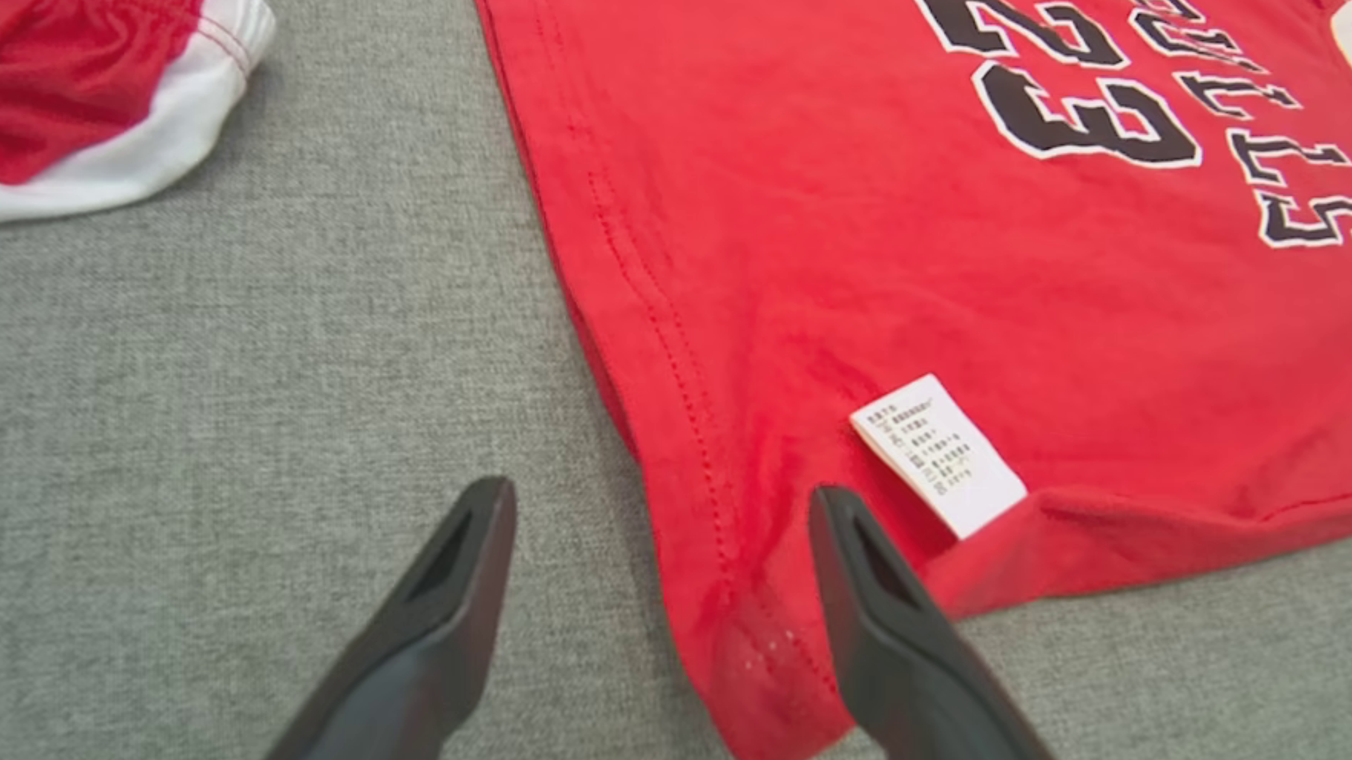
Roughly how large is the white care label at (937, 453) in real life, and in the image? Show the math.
Real size ≈ 2.9 cm
Endpoints: (888, 394), (991, 519)
Size in the image = √((991 − 888)² + (519 − 394)²) = 162 px
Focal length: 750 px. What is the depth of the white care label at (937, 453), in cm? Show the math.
Depth = focal length × real size / size in the image = 750 × 2.9 / 162 = 13.4 cm
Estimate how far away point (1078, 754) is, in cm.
13.9
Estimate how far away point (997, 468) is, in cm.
13.8
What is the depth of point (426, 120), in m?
0.166
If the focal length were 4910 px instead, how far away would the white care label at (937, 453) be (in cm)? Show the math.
Depth = focal length × real size / size in the image = 4910 × 2.9 / 162 = 87.9 cm
